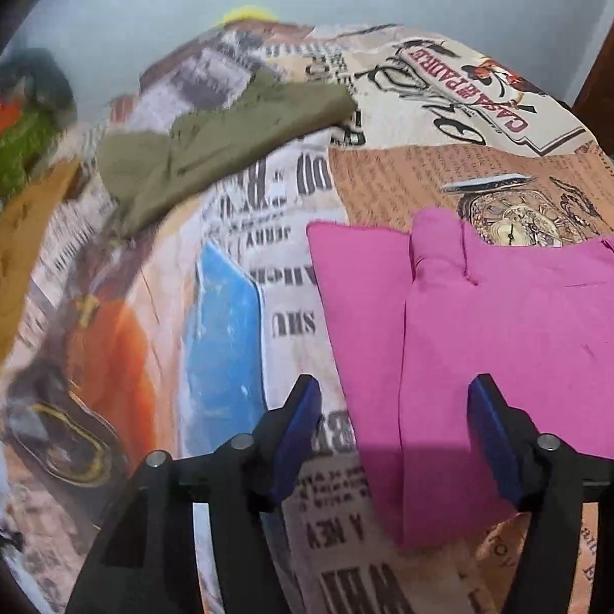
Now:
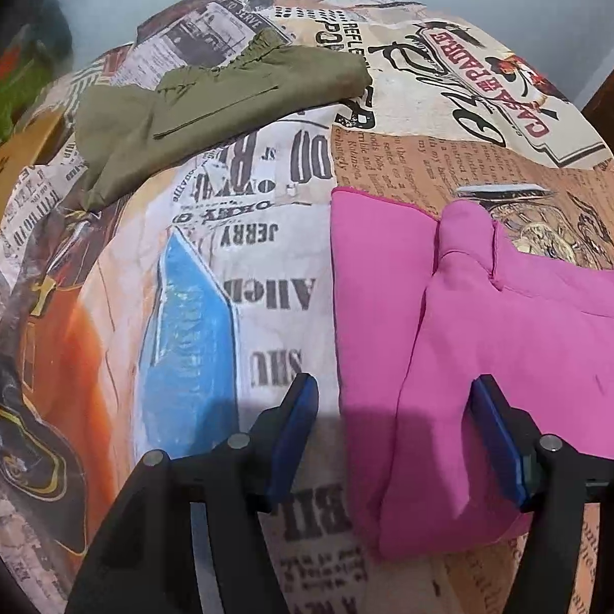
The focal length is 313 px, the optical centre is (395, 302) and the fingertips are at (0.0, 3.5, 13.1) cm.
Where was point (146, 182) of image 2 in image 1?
[172, 210]
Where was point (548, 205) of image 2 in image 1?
[529, 189]
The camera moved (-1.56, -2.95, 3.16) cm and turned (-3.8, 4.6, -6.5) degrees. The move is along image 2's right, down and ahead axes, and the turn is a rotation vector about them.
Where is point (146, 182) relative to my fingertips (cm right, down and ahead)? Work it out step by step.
In image 1: (172, 210)
Lens distortion: too large to triangulate
Estimated depth ~ 18.0 cm
Right of the camera ~ -20.4 cm
Down from the camera ~ -9.8 cm
Offset = (right, down, depth) - fingertips = (-20.4, -9.8, 18.0) - (0.0, 3.5, 13.1) = (-20.4, -13.3, 4.9) cm
Is that point where the fingertips would close? no
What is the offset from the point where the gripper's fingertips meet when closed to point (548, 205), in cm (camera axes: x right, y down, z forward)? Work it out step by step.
In image 1: (529, 189)
Lens distortion: large, but it mostly cancels out here
Without the rotation = (529, 189) rotated by (3.8, -4.6, 6.5) degrees = (516, 184)
Disparity in x = 516 - 548 = -32 px
Pixels from centre = 516 - 395 = 121 px
Depth = (focal length * move right - pixels from centre * move ahead) / disparity = (313 * (-1.56) - 121 * 3.16) / (-32) = (-488.28 - 382.36) / (-32) = -870.64 / (-32) = 27.2 cm
Right of the camera ~ 15.1 cm
Down from the camera ~ -9.6 cm
Offset = (right, down, depth) - fingertips = (15.1, -9.6, 27.2) - (0.0, 3.5, 13.1) = (15.1, -13.1, 14.1) cm
Is that point where the fingertips would close? no
